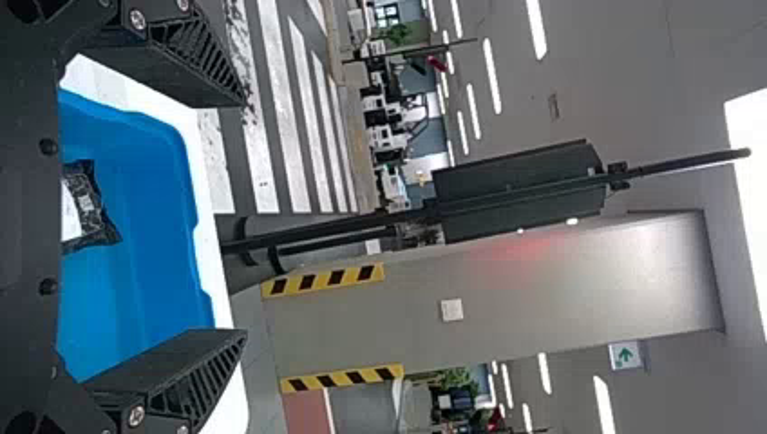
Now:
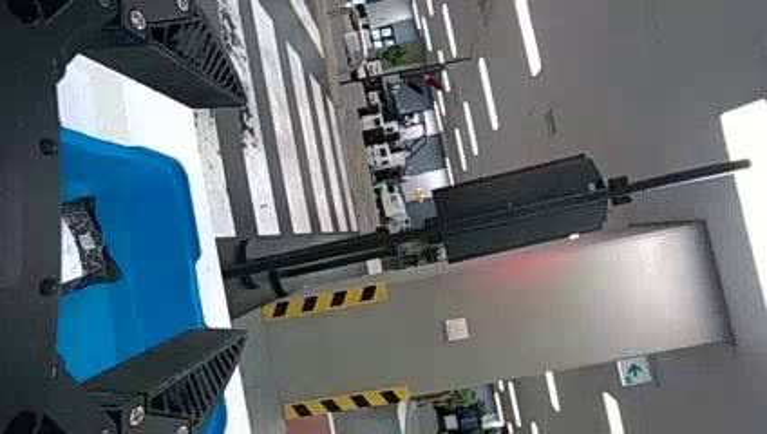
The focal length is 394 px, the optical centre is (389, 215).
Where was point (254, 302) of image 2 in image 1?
[252, 279]
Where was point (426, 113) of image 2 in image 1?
[428, 94]
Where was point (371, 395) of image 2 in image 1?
[367, 371]
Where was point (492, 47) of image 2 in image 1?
[497, 30]
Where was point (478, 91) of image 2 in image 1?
[482, 73]
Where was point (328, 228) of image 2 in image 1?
[327, 208]
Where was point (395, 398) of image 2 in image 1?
[389, 375]
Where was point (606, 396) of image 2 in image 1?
[597, 380]
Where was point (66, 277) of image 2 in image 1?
[65, 235]
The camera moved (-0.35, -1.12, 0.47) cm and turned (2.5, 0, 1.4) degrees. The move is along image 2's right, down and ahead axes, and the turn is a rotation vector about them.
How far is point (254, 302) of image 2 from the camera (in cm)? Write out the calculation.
Match in image 1: (252, 279)
Lens distortion: small
Corrected for the turn = (252, 279) rotated by (-2.5, 0, -1.4) degrees = (253, 300)
Parallax in y = 300 - 302 = -2 px, too small to triangulate
Depth by eye ≈ 240.8 cm
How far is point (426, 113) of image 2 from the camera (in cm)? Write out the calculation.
Match in image 1: (428, 94)
Lens distortion: small
Corrected for the turn = (428, 94) rotated by (-2.5, 0, -1.4) degrees = (425, 112)
Parallax in x = 425 - 426 = -1 px, too small to triangulate
Depth by eye ≈ 1016.3 cm
